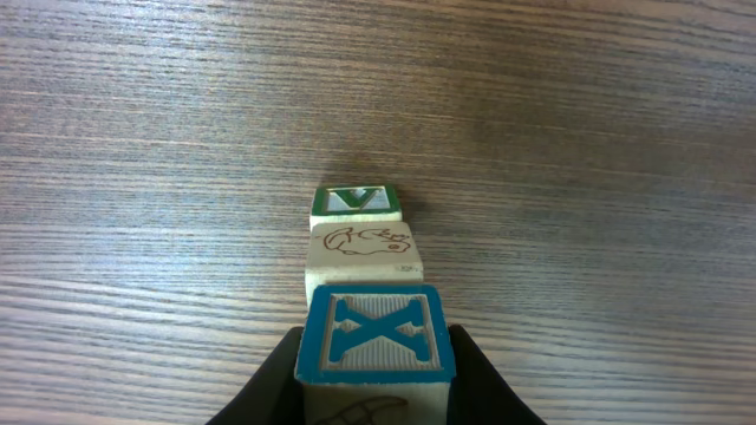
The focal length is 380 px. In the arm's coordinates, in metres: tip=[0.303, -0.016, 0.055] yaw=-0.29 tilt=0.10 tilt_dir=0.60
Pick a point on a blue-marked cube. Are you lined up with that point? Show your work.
Blue-marked cube: pixel (376, 354)
Where the gripper would land: (367, 231)
Offset right in the picture: about 0.000 m
Offset up in the picture: about 0.014 m (measured parallel to the ground, though from here the point appears below the landing spot)
Picture right, in the arm's axes = (cos(yaw), sin(yaw)) = (cos(-0.29), sin(-0.29)) = (0.958, -0.286)
Picture up, in the arm's axes = (-sin(yaw), cos(yaw)) = (0.286, 0.958)
Move = offset right * picture right + offset up * picture up = 0.000 * (0.958, -0.286) + 0.014 * (0.286, 0.958) = (0.004, 0.013) m
Goal = tip + move = (0.303, -0.016) + (0.004, 0.013) = (0.307, -0.003) m
Length of the move = sqrt(0.004^2 + 0.013^2) = 0.014 m
Lined up (within 0.02 m)? 0.014 < 0.02, so yes
